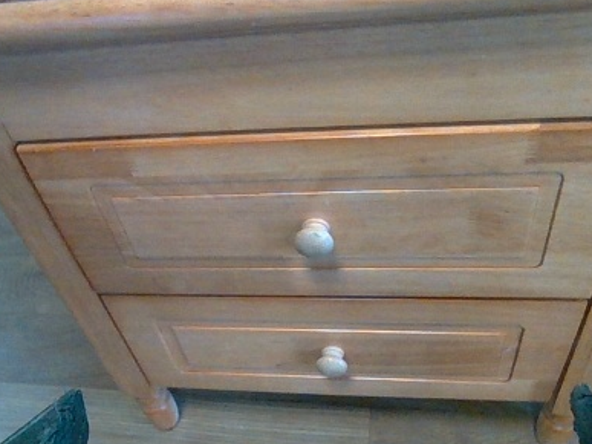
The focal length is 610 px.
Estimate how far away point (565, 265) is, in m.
0.40
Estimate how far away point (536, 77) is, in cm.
30.2
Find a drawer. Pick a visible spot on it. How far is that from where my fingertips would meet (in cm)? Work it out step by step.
Where the fingertips would meet: at (322, 406), depth ≈ 10.0 cm
Drawer: at (448, 349), depth ≈ 48.9 cm
Forward = object depth - fingertip depth = 48.9 - 10.0 = 38.9 cm
Right of the fingertips ≈ 13.2 cm
Down from the fingertips ≈ 4.2 cm
Total distance = sqrt(forward^2 + right^2 + down^2) = sqrt(38.9^2 + 13.2^2 + 4.2^2) = 41.3 cm
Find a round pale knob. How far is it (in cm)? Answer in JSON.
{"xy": [332, 365], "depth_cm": 50.2}
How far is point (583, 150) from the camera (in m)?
0.33
